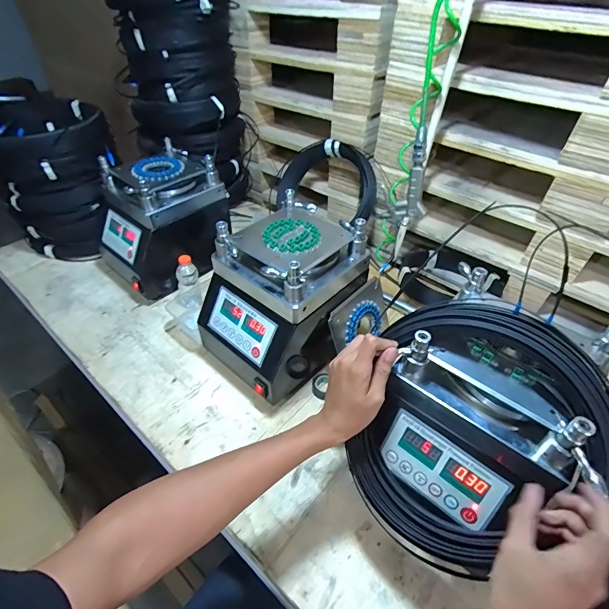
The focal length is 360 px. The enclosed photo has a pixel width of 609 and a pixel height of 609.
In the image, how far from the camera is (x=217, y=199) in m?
0.904

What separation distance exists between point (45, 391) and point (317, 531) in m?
1.425

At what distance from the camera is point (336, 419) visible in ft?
1.459

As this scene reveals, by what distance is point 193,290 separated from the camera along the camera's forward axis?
867 millimetres

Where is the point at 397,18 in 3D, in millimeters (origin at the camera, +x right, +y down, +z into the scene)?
(209, -643, 806)

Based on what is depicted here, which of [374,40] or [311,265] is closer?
[311,265]

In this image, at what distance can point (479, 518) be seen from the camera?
1.441 feet

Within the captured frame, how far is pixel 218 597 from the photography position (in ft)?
1.806

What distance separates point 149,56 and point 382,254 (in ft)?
2.733

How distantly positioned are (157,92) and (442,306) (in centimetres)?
104.1

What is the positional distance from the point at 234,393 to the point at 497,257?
0.721 meters

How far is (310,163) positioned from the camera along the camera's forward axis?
3.544ft

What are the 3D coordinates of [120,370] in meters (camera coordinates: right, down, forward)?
(-0.386, 0.139, 0.752)

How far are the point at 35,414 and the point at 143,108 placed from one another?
1.246 metres

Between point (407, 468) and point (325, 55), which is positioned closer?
point (407, 468)

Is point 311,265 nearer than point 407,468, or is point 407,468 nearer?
point 407,468

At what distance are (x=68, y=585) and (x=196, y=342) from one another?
587mm

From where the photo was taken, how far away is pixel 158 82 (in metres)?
1.014

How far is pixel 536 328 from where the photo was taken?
42.2 cm

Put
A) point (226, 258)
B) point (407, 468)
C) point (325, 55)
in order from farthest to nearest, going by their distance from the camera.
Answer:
point (325, 55), point (226, 258), point (407, 468)

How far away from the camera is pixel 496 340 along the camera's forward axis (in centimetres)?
45.8

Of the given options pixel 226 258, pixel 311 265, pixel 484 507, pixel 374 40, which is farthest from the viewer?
pixel 374 40

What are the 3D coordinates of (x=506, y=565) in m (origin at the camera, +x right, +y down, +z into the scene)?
(0.186, 0.240, 0.330)
